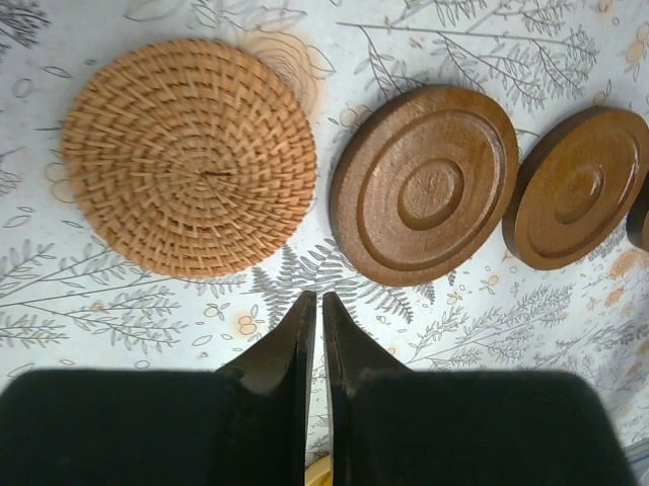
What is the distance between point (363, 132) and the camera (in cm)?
17.8

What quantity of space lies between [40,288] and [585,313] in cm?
39.8

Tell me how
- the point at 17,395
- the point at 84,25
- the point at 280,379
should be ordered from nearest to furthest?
the point at 17,395 < the point at 280,379 < the point at 84,25

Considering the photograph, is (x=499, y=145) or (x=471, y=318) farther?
(x=471, y=318)

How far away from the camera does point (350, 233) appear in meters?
0.197

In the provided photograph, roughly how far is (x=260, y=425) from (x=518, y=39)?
0.213 metres

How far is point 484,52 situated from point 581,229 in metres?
0.153

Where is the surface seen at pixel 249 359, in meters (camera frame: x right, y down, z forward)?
(-0.016, 0.023, 0.083)

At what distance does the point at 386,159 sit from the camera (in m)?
0.183

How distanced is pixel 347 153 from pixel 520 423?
0.527ft

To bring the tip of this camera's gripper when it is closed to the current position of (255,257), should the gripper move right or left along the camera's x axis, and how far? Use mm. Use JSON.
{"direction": "left", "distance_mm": 30}

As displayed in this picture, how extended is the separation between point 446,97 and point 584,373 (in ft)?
1.225

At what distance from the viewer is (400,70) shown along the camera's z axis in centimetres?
17.5

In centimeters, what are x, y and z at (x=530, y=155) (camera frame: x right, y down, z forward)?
(11.8, -5.4, 22.7)

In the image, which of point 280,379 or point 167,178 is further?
point 167,178

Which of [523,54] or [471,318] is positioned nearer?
[523,54]

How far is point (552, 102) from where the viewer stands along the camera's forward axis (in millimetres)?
216

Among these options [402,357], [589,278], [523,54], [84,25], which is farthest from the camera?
[589,278]

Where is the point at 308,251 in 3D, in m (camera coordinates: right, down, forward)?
(-0.009, 0.002, 0.205)

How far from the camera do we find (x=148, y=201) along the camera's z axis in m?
0.157

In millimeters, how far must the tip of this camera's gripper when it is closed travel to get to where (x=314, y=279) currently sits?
66

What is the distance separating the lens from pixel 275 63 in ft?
0.509

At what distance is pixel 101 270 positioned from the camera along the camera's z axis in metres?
0.170

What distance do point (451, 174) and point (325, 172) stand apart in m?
0.069

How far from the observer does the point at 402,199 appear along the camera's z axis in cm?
20.4

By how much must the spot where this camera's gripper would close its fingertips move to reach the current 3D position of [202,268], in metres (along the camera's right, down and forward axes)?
(-0.053, -0.009, 0.030)

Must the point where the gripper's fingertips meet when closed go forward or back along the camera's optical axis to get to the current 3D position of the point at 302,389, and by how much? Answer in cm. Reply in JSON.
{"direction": "back", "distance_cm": 6.1}
